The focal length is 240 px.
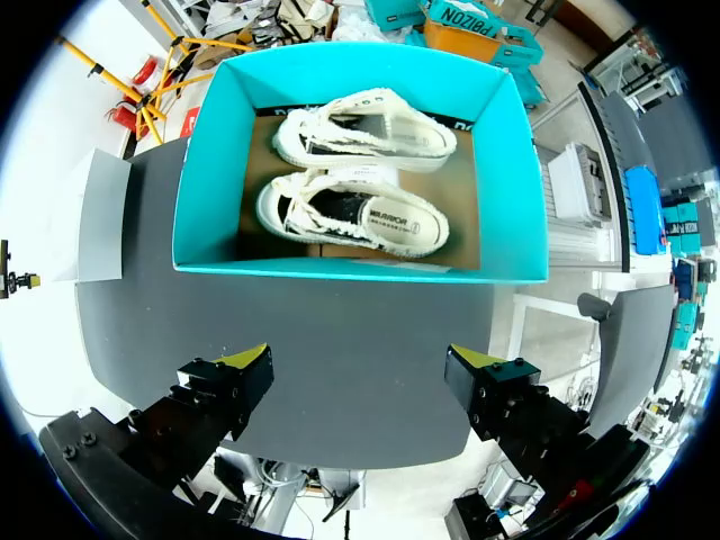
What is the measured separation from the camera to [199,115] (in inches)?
7.51

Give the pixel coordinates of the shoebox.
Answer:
(360, 269)

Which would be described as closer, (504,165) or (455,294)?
(504,165)

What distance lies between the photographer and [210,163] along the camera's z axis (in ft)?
0.784

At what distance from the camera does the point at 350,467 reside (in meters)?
0.355

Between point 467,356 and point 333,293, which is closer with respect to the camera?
point 467,356

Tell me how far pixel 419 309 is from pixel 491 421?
0.292m

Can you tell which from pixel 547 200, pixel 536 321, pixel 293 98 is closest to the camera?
pixel 293 98

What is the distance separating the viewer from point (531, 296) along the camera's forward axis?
2.706 ft

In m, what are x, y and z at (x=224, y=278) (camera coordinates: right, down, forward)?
(-0.226, 0.020, 0.351)

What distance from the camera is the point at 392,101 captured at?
25.5 centimetres

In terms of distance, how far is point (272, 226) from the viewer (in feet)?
0.976

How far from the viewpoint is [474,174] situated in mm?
343

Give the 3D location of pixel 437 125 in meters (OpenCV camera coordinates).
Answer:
(0.113, -0.207, 0.291)

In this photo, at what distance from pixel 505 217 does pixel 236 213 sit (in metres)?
0.392

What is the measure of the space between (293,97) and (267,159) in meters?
0.111

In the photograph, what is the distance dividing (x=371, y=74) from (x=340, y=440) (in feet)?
1.961

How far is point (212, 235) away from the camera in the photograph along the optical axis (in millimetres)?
265
